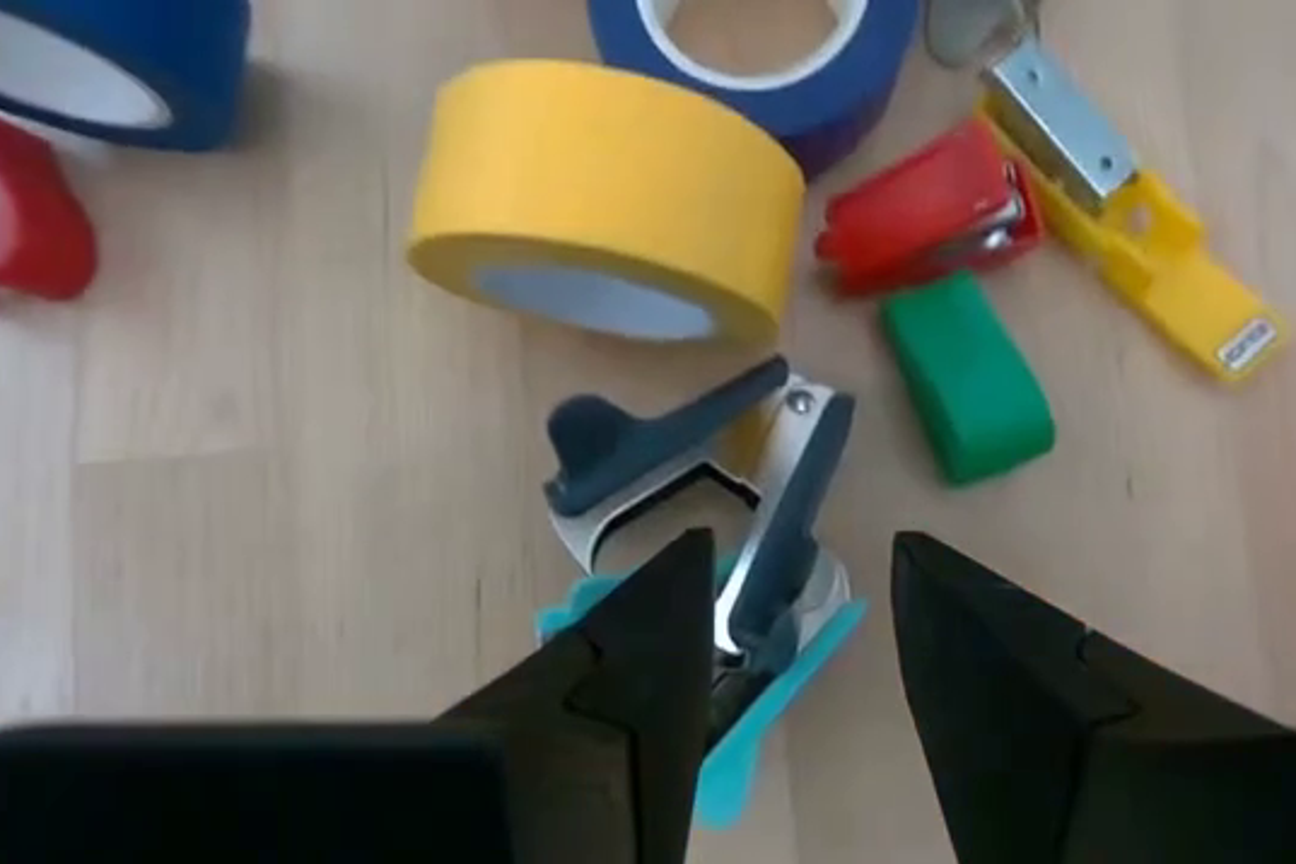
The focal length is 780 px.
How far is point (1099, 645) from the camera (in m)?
0.071
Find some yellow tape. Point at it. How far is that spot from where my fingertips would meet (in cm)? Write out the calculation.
Where the fingertips would meet: at (810, 565), depth: about 10.9 cm
Yellow tape: at (609, 201), depth: about 10.2 cm
Forward = object depth - fingertip depth = 10.2 - 10.9 = -0.7 cm
Right of the fingertips: about -2.7 cm
Down from the fingertips: about -4.8 cm
Distance = sqrt(forward^2 + right^2 + down^2) = sqrt((-0.7)^2 + (-2.7)^2 + (-4.8)^2) = 5.6 cm
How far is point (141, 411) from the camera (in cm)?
16.1
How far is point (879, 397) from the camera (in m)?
0.156
